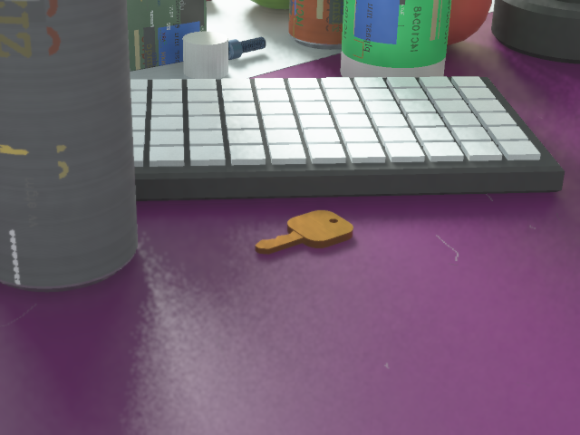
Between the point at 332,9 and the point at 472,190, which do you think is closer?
the point at 472,190

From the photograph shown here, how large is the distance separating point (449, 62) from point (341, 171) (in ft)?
0.73

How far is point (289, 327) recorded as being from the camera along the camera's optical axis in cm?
38.0

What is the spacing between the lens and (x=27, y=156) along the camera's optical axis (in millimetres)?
366

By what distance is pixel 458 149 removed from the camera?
490 mm

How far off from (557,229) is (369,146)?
0.320 ft

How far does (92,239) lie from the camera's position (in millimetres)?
389

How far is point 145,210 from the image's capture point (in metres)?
0.46

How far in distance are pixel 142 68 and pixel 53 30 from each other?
285 mm

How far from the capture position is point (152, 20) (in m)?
0.62

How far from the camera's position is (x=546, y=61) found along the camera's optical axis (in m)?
0.67

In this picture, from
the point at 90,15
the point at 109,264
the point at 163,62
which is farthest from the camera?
the point at 163,62

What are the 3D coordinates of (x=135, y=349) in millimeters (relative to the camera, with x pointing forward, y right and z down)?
(364, -56, 47)

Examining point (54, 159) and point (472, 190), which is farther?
point (472, 190)

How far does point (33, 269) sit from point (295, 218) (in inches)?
4.73

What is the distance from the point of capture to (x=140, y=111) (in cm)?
52.2

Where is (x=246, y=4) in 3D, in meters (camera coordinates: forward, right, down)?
(0.770, -0.033, -0.162)
